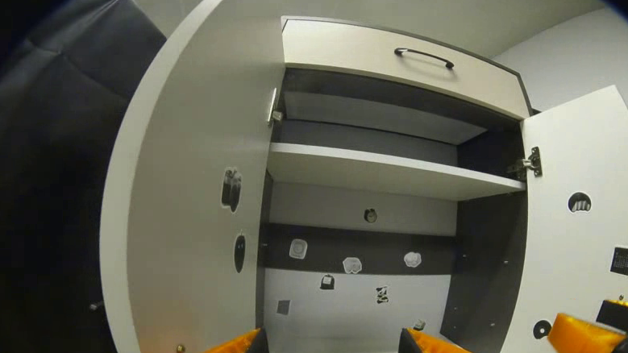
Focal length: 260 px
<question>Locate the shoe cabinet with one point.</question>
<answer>column 382, row 172</answer>
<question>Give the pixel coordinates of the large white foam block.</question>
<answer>Not in frame</answer>
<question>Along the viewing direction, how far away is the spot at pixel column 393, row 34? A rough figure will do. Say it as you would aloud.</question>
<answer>Forty-three centimetres</answer>
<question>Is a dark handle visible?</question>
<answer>Yes</answer>
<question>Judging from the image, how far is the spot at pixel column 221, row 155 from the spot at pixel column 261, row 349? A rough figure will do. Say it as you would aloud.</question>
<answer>Fourteen centimetres</answer>
